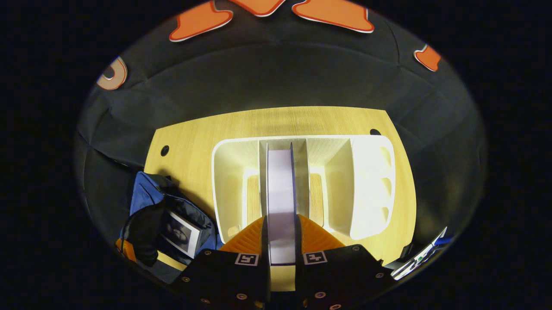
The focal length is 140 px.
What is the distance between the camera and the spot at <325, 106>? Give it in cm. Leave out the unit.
44.6
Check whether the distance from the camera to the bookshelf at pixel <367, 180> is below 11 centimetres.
No
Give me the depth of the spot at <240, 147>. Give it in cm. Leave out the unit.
24.2
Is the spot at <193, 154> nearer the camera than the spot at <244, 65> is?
No
